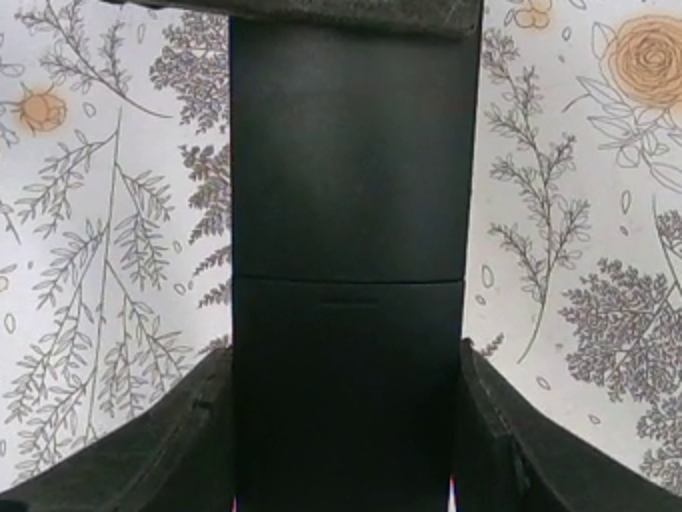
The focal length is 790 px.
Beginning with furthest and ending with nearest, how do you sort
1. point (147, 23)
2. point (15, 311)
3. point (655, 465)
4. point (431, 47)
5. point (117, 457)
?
point (147, 23)
point (15, 311)
point (655, 465)
point (431, 47)
point (117, 457)

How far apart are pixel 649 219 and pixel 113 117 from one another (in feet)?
0.702

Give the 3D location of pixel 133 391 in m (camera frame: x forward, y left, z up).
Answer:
(0.294, 0.078, -0.050)

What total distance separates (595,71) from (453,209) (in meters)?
0.209

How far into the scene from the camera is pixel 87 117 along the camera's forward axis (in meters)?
0.323

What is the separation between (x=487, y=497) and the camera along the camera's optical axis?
0.111m

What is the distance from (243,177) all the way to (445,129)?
32 mm

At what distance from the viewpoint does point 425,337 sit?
128 millimetres

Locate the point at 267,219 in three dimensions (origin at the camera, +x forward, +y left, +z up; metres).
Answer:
(0.122, 0.011, 0.006)

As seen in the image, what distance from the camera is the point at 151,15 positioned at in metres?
0.332

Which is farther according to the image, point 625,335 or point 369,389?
point 625,335

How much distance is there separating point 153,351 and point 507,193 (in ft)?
0.480

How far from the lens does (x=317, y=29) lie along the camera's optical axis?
11.3 centimetres

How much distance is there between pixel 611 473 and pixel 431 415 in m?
0.046

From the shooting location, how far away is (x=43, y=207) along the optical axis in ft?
1.035

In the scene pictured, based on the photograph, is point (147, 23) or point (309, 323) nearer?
point (309, 323)

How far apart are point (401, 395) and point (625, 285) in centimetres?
18.1

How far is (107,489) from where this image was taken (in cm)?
8.3

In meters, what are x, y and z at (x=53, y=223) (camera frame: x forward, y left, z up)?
(0.313, 0.114, 0.013)

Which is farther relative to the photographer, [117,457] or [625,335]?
[625,335]

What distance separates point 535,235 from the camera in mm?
292

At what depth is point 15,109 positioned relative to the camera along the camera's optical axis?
1.075 feet

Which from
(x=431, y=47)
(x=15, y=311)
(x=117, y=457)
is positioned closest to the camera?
(x=117, y=457)
